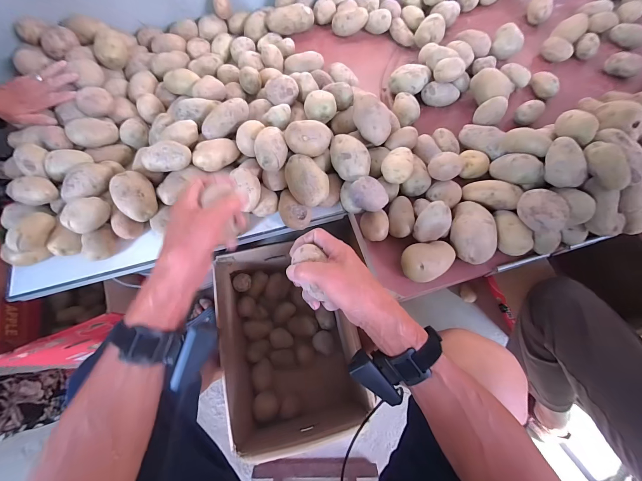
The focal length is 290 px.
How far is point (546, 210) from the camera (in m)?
0.44
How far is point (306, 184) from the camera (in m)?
0.48
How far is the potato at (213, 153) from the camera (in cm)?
51.0
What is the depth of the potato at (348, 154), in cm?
50.7
